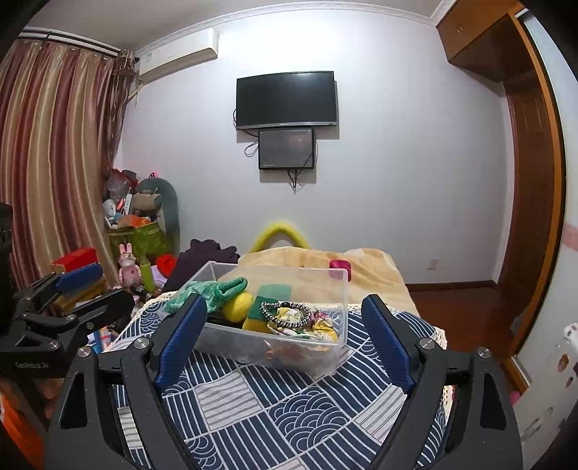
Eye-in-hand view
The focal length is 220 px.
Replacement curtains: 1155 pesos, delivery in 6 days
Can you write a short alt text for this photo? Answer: A clear bin of assorted items sits on a patterned surface in a room with striped curtains and wall-mounted screens, with black gripper arms in the foreground.
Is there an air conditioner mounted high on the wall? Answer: Yes, a white air conditioner is mounted high on the wall.
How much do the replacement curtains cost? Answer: The replacement curtains cost 1155 pesos.
What's the depth of the smaller screen at pixel x=286, y=149 in this frame? Roughly is fine. Tell me briefly. Answer: The depth is 1.5 meters.
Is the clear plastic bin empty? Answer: No, the clear plastic bin has several items in it.
Is distance camera to the spot at x=395, y=139 smaller than 0.8 meters? Answer: No.
Find the depth of the black television at pixel x=287, y=99. Roughly is fine. Tell me briefly. Answer: 1.3 meters or so.
